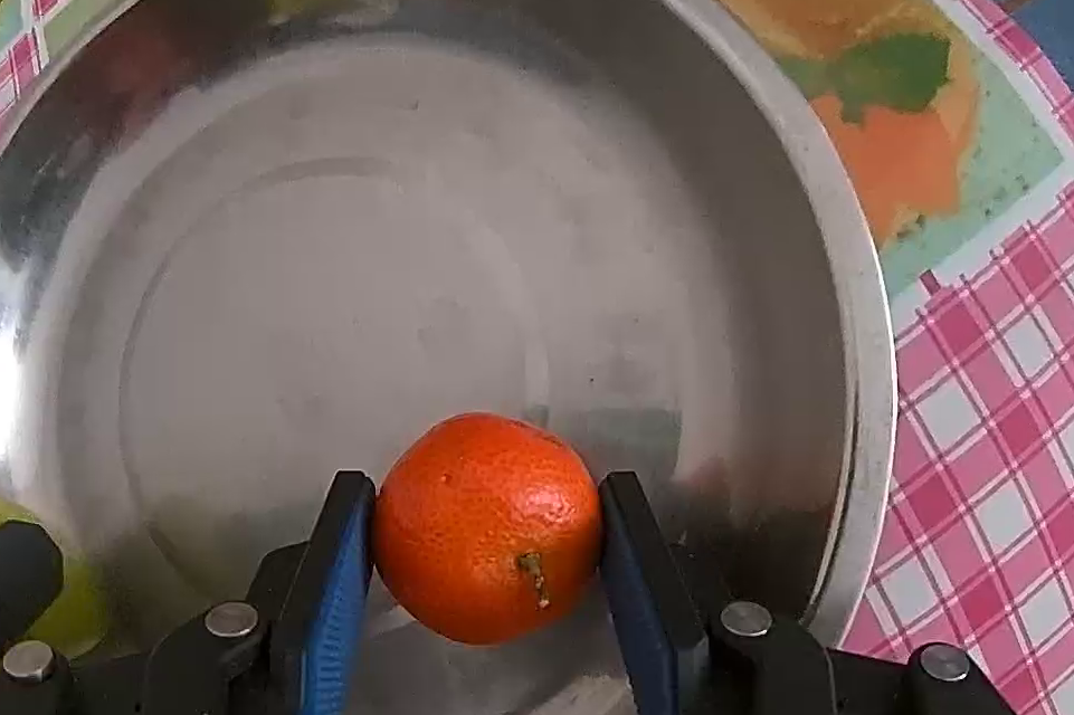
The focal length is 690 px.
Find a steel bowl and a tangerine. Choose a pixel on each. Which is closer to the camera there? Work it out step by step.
Steel bowl: pixel (385, 164), depth ≈ 16.1 cm
Tangerine: pixel (484, 533), depth ≈ 10.1 cm
Depths: 10.1 < 16.1
Closer: tangerine
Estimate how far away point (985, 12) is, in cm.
13.0
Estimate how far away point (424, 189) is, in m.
0.157
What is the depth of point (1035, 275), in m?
0.116
